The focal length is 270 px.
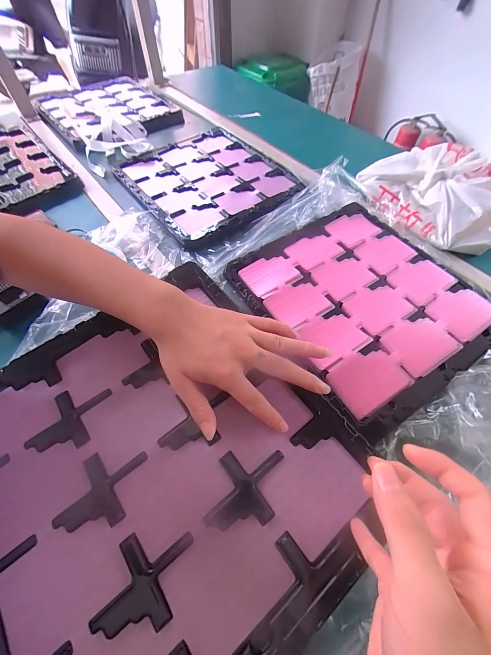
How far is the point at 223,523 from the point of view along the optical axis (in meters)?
0.24

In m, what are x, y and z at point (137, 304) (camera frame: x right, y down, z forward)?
(-0.106, -0.022, 0.265)

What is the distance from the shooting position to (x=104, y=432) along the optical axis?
0.28 m

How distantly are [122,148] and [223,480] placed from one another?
2.726ft

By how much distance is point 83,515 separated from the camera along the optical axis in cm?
24.1

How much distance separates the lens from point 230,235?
555mm

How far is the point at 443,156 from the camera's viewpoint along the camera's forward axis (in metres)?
0.57

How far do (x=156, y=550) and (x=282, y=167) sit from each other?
0.75m

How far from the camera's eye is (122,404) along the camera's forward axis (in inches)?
11.44

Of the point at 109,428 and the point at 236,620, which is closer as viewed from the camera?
the point at 236,620

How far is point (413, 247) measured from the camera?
0.51 meters

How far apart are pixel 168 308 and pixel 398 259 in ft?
1.42

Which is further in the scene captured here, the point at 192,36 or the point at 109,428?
the point at 192,36

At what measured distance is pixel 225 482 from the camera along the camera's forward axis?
25.5cm

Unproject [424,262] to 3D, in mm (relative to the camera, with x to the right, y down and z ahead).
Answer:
(326, -118, 492)

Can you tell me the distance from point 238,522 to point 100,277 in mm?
264

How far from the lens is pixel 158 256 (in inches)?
20.60

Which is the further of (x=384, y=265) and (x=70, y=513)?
(x=384, y=265)

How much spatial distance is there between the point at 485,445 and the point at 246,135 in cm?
82.9

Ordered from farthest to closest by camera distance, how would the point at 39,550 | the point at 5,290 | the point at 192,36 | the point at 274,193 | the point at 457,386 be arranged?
the point at 192,36, the point at 274,193, the point at 5,290, the point at 457,386, the point at 39,550

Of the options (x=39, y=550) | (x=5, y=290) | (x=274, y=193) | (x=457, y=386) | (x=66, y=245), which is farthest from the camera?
(x=274, y=193)

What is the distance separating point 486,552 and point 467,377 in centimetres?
31.5

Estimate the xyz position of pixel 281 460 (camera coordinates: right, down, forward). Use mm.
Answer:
(35, 130, 263)
